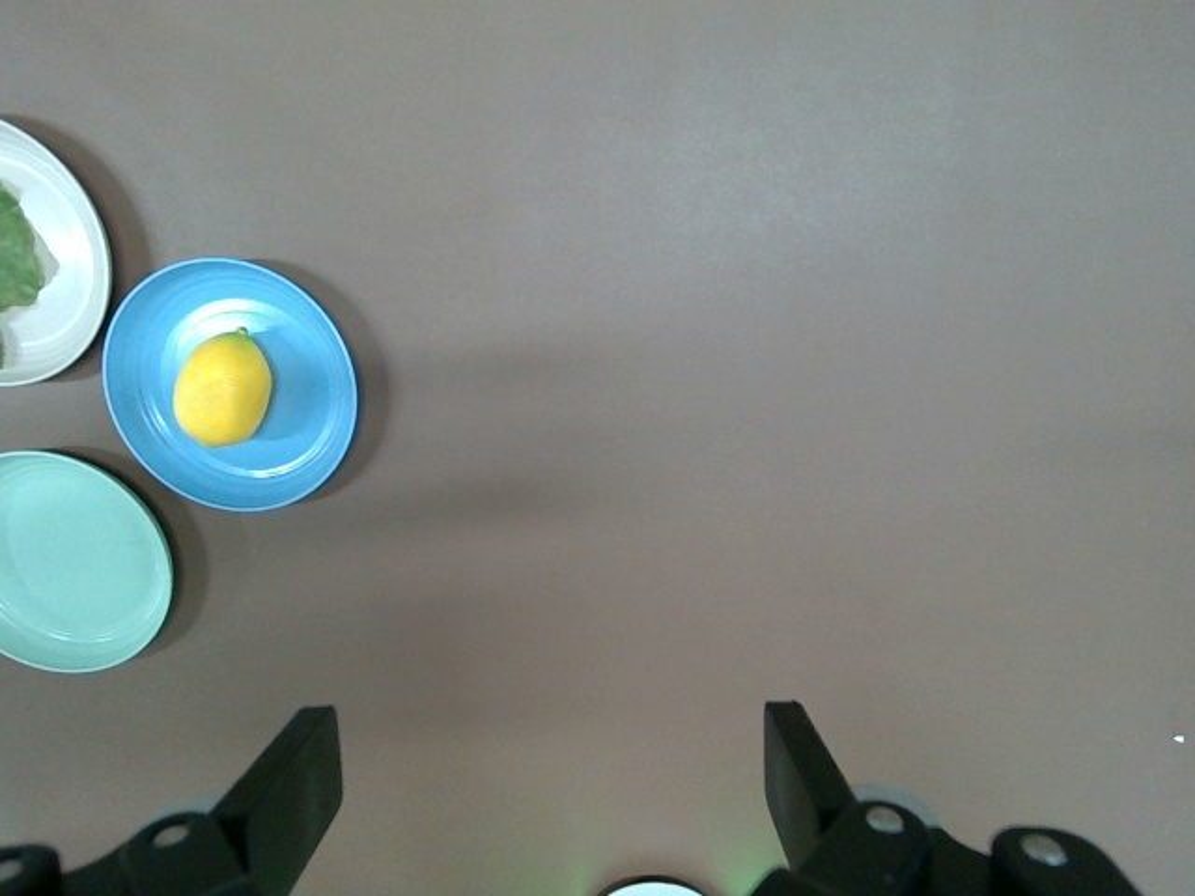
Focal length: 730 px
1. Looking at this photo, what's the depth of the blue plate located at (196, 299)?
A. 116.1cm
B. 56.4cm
B. 56.4cm
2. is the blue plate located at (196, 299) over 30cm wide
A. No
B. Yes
A. No
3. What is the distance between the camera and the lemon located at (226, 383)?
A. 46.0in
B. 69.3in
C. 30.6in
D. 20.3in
D. 20.3in
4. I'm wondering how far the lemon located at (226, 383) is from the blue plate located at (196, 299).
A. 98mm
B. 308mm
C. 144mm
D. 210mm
A. 98mm
